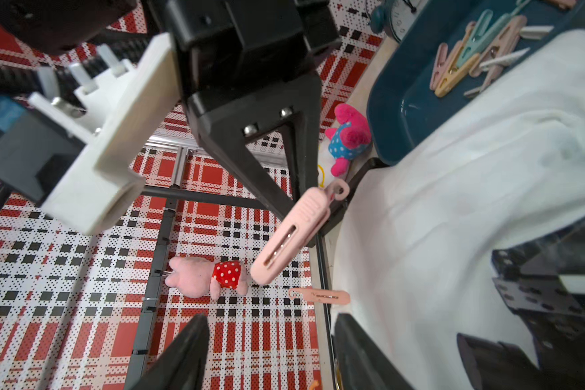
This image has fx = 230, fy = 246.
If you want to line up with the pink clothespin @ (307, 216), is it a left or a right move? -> right
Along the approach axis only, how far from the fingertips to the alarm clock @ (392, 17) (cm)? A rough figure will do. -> 37 cm
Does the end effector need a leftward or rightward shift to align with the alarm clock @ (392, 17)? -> right
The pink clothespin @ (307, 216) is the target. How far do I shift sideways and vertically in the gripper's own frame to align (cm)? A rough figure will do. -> 2 cm to the right; 3 cm up
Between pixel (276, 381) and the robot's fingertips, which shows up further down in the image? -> pixel (276, 381)
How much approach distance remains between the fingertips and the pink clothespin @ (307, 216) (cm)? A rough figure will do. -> 3 cm
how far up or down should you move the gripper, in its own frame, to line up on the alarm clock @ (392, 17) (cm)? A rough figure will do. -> 17 cm up
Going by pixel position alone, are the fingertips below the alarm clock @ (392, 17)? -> yes
